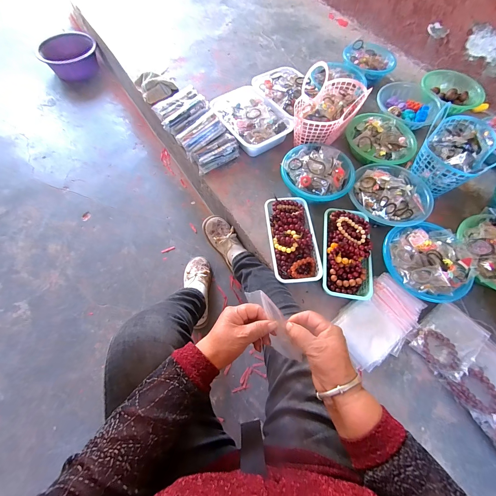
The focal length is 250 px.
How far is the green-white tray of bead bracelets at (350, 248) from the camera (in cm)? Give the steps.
Endpoints: (348, 210), (348, 299)
Physical size ≈ 24.6 cm
Apparent size = 299 - 210 = 89 px
Distance = focal length · physical size / apparent size = 250 · 24.6 / 89 = 69.1 cm
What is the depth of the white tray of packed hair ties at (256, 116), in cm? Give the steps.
Endpoints: (233, 89), (276, 146)
Physical size ≈ 26.2 cm
Apparent size = √((276 - 233)² + (146 - 89)²) = 71 px
Distance = focal length · physical size / apparent size = 250 · 26.2 / 71 = 92.3 cm
